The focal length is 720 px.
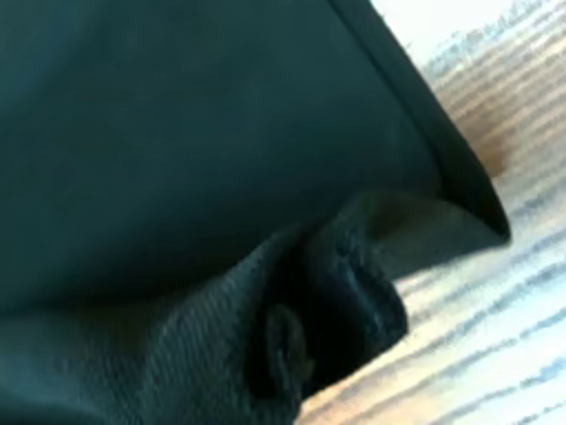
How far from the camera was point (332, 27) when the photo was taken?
0.584ft

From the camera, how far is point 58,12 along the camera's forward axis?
0.662 ft

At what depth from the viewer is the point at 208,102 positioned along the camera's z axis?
196 mm

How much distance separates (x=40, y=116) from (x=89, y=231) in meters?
0.04

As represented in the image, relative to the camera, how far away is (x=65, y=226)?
0.750ft

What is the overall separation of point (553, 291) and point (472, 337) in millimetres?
25

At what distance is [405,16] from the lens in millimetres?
172

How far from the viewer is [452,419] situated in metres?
0.21

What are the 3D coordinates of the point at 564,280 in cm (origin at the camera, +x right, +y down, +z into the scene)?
(6.8, 1.6, 18.3)

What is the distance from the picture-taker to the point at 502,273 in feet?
0.61

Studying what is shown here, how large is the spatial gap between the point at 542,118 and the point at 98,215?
0.429 feet

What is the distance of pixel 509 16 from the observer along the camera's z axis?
16.5 centimetres

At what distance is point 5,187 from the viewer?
232mm

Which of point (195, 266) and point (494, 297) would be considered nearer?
point (494, 297)

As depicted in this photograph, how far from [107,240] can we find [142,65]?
0.193 feet

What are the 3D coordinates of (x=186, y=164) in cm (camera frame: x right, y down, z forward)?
(-2.8, -1.4, 20.5)

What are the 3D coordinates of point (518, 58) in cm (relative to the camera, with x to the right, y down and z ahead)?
(5.3, -3.5, 16.8)
